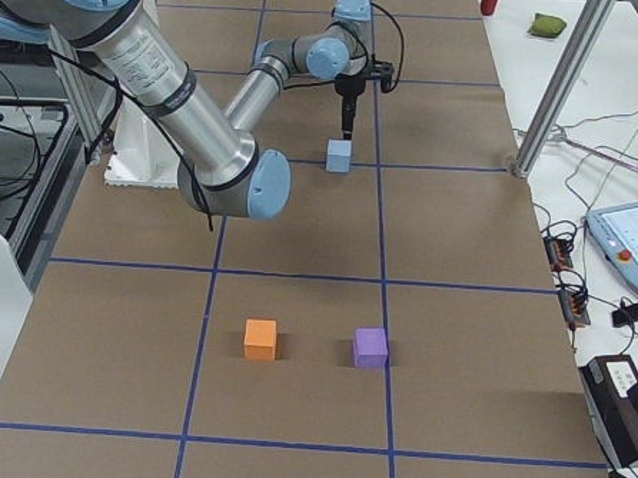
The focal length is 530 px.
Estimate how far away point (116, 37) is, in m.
0.63
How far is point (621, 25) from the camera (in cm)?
206.9
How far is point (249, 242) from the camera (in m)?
1.30
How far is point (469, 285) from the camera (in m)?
1.23
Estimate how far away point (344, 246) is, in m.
1.29
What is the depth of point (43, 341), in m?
1.14
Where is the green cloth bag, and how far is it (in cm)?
(544, 25), 201.4 cm
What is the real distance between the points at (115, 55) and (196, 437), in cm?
68.2
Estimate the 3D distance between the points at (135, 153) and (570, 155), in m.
1.31
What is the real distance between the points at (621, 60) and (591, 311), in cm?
121.2
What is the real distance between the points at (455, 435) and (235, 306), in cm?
53.3
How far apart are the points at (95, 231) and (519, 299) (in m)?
1.03
